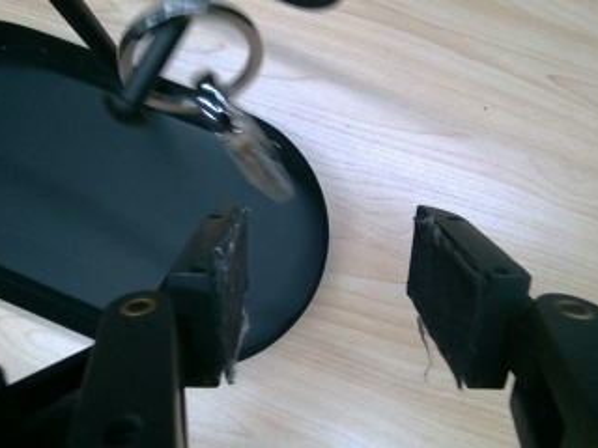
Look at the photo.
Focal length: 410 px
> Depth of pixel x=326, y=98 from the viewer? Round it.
28 cm
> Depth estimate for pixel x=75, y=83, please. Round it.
27 cm
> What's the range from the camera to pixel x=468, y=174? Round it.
27 cm
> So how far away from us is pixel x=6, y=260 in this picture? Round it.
26 cm
